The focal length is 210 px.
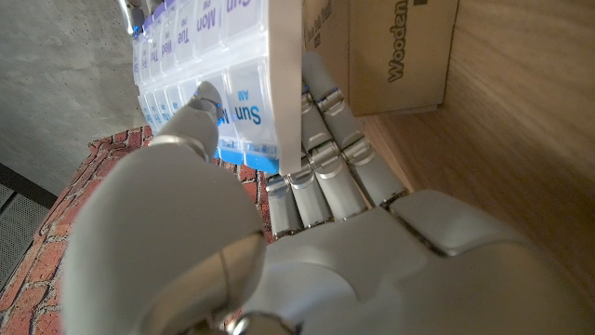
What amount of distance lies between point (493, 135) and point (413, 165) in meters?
0.077

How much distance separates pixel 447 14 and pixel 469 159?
83mm

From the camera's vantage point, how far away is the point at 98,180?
67.1 centimetres

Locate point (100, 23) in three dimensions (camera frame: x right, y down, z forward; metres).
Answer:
(-0.648, -0.461, 0.698)

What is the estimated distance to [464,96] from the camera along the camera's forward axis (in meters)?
0.130

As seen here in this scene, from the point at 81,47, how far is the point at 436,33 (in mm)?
1093

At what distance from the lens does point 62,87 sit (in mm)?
824

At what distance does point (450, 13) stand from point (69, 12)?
1.057 meters

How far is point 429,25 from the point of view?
126 millimetres

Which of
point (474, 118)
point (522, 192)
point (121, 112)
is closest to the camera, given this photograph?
point (522, 192)

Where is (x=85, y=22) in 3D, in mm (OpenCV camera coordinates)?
(-692, -460, 692)

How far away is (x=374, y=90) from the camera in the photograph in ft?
0.451

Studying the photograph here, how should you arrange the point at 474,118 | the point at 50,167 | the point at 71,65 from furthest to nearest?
the point at 50,167
the point at 71,65
the point at 474,118

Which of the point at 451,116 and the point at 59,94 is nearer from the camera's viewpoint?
the point at 451,116

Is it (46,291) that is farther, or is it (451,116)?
(46,291)

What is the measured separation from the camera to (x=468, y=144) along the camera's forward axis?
13.2 cm

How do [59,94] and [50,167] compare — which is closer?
[59,94]

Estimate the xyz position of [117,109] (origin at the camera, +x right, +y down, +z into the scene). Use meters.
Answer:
(-0.772, -0.256, 0.911)

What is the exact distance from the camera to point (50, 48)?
28.86 inches

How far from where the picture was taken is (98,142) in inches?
34.23

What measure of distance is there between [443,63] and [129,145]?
3.386ft

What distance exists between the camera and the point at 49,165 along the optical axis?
1.085m
